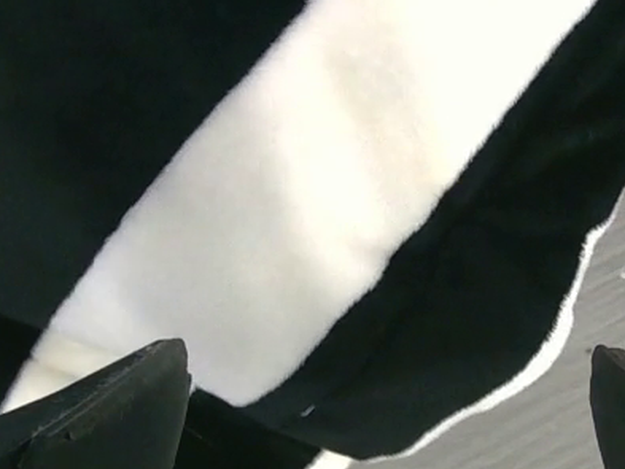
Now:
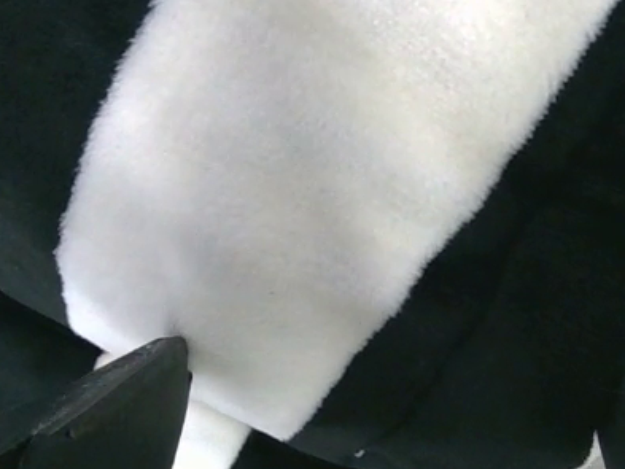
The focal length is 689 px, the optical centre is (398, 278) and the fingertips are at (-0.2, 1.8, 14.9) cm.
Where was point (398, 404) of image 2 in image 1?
[361, 357]
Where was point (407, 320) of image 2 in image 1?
[374, 295]
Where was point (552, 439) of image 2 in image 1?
[464, 372]
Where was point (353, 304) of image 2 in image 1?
[326, 287]
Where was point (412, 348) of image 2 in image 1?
[376, 315]
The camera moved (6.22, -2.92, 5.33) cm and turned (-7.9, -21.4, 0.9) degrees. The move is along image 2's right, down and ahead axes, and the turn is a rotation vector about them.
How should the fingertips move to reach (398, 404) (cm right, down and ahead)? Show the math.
Match in image 1: (361, 357)
Lens distortion: small
Corrected for the turn = (361, 357) rotated by (7.9, 21.4, -0.9) degrees = (627, 261)
Parallax in x = 627 - 398 = 229 px
Pixels from centre = 627 - 398 = 229 px
Depth = (focal length * move right - pixels from centre * move ahead) / parallax = (689 * 6.22 - 229 * 5.33) / 229 = (4285.58 - 1220.57) / 229 = 3065.01 / 229 = 13.4 cm
Right of the camera = (x - centre x) * depth / focal length = (398 - 398) * 13.4 / 689 = 0.0 cm
Down from the camera = (y - centre y) * depth / focal length = (404 - 278) * 13.4 / 689 = 2.5 cm
Offset = (right, down, depth) - fingertips = (0.0, 2.5, 13.4) - (-0.2, 1.8, 14.9) = (0.2, 0.7, -1.5) cm
Between the fingers? yes
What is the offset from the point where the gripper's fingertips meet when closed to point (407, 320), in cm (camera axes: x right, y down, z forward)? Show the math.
Match in image 1: (374, 295)
Lens distortion: small
Corrected for the turn = (374, 295) rotated by (7.9, 21.4, -0.9) degrees = (641, 195)
Parallax in x = 641 - 407 = 234 px
Pixels from centre = 641 - 398 = 243 px
Depth = (focal length * move right - pixels from centre * move ahead) / parallax = (689 * 6.22 - 243 * 5.33) / 234 = (4285.58 - 1295.19) / 234 = 2990.39 / 234 = 12.8 cm
Right of the camera = (x - centre x) * depth / focal length = (407 - 398) * 12.8 / 689 = 0.2 cm
Down from the camera = (y - centre y) * depth / focal length = (320 - 278) * 12.8 / 689 = 0.8 cm
Offset = (right, down, depth) - fingertips = (0.2, 0.8, 12.8) - (-0.2, 1.8, 14.9) = (0.4, -1.0, -2.1) cm
Between the fingers? no
